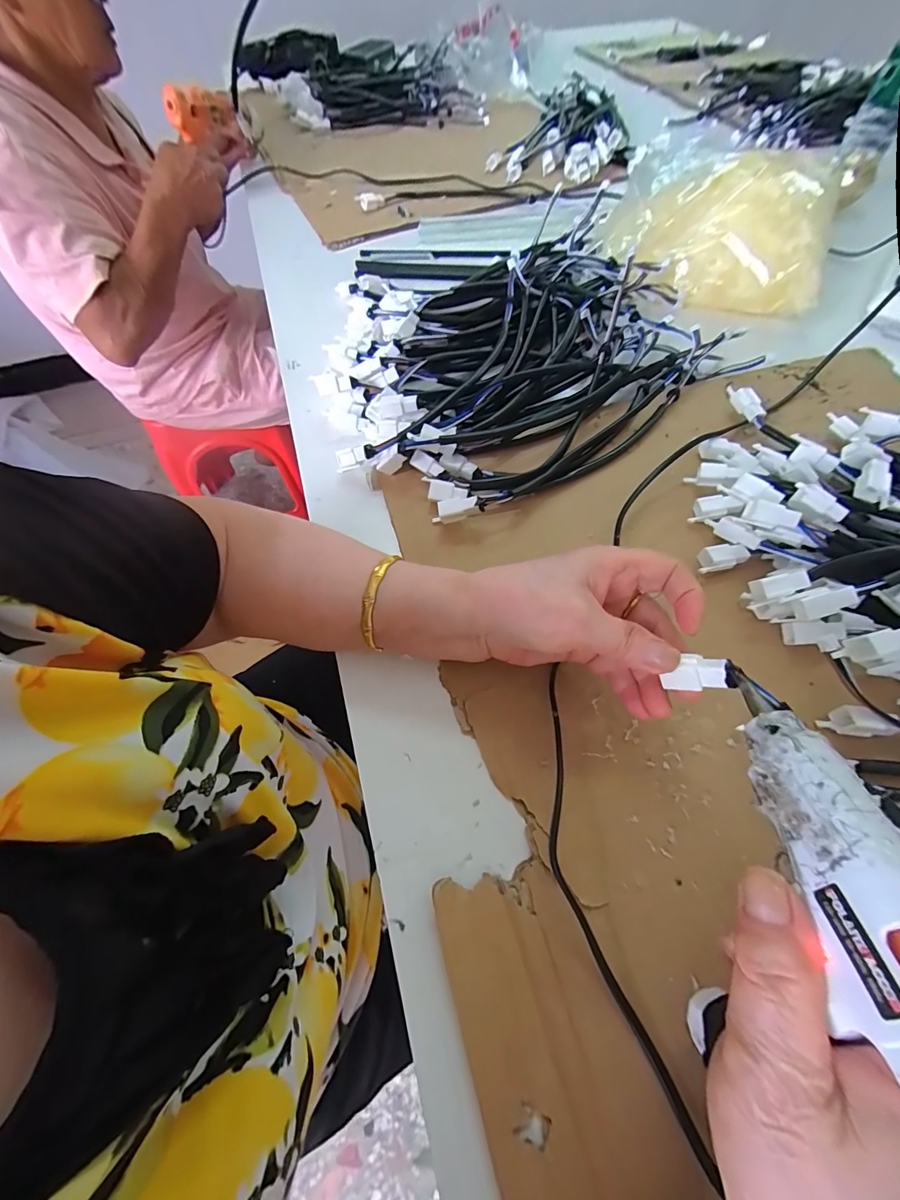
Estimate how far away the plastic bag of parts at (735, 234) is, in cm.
46.4
